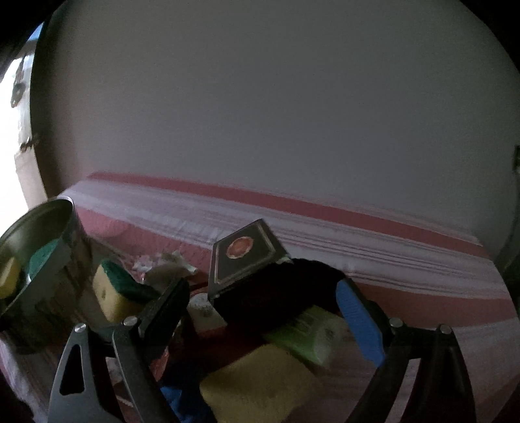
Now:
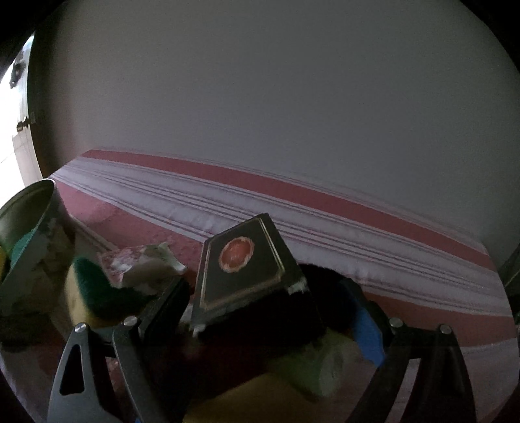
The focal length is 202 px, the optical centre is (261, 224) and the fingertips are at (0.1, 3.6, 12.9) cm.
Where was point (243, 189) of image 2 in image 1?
[242, 203]
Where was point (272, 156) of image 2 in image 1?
[266, 173]
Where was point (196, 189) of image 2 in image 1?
[200, 205]
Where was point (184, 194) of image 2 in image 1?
[189, 210]
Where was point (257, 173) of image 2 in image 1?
[254, 190]
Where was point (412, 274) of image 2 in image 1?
[399, 266]
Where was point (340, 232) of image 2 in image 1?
[330, 234]
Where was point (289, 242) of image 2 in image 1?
[283, 245]
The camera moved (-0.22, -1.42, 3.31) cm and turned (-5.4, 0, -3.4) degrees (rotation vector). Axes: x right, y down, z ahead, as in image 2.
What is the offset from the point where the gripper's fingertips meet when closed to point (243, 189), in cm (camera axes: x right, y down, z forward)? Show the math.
In image 1: (242, 203)
Lens distortion: small
Corrected for the turn = (242, 203) rotated by (5.4, 0, 3.4) degrees = (244, 182)
Disparity in y = 182 - 189 = -7 px, too small to triangulate
Estimated depth ≈ 28.1 cm
Right of the camera = (x - centre x) · depth / focal length = (243 - 261) · 28.1 / 202 = -2.5 cm
Down from the camera = (y - centre y) · depth / focal length = (189 - 224) · 28.1 / 202 = -4.9 cm
Offset = (right, down, depth) - fingertips = (-2.5, -4.9, 28.1) - (0.1, 3.6, 12.9) = (-2.6, -8.5, 15.2) cm
If I closed now, would that point be between the fingertips? no
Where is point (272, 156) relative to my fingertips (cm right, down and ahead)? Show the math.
In image 1: (266, 173)
Lens distortion: small
Corrected for the turn = (266, 173) rotated by (5.4, 0, 3.4) degrees = (270, 153)
Disparity in y = 153 - 156 = -3 px, too small to triangulate
Estimated depth ≈ 30.6 cm
Right of the camera ≈ 1.7 cm
Down from the camera ≈ -10.6 cm
Offset = (right, down, depth) - fingertips = (1.7, -10.6, 30.6) - (0.1, 3.6, 12.9) = (1.6, -14.2, 17.7) cm
If I closed now, would that point be between the fingertips? no
